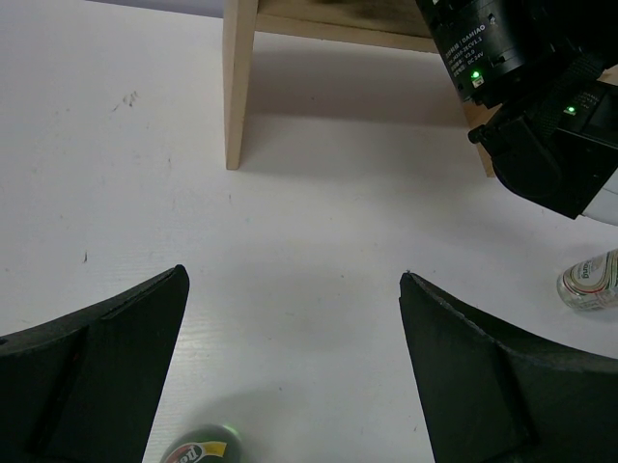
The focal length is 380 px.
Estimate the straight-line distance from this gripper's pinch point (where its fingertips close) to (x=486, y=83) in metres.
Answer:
0.175

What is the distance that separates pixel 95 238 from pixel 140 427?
343mm

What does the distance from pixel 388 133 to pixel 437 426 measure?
1.639ft

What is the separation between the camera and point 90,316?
94mm

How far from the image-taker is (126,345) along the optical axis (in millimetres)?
101

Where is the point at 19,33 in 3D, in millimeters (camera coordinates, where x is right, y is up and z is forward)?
(-369, 258, 481)

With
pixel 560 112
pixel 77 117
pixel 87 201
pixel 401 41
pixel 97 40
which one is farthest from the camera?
pixel 97 40

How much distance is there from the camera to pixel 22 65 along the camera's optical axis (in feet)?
1.520

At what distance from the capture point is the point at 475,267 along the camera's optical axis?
0.495 m

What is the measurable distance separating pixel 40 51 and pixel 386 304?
1.765 feet

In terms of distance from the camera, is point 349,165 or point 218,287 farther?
point 349,165

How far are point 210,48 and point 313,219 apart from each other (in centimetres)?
30.0

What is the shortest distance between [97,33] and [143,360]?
55.8cm

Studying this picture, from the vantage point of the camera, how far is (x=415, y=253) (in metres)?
0.483

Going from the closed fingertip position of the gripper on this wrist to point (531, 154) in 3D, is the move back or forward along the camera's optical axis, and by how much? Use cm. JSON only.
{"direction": "forward", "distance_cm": 7.5}

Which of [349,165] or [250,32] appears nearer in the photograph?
[250,32]

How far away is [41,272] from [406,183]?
0.444m

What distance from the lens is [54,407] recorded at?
7.3cm

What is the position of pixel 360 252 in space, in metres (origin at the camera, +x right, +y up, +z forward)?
(0.065, -0.022, 0.465)

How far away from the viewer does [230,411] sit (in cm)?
36.3

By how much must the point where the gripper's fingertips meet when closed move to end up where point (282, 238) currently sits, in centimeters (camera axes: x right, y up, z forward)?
(-2.4, 1.2, 29.9)

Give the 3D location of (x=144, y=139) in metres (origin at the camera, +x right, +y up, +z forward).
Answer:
(-0.200, 0.116, 0.460)

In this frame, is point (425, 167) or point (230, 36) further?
point (425, 167)

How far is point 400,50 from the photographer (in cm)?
63.7

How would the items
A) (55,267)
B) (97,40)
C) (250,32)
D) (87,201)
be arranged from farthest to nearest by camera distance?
(97,40), (87,201), (55,267), (250,32)

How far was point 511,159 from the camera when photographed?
234mm

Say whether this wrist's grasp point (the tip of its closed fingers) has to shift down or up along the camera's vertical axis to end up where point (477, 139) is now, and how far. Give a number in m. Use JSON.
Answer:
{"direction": "up", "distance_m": 0.079}
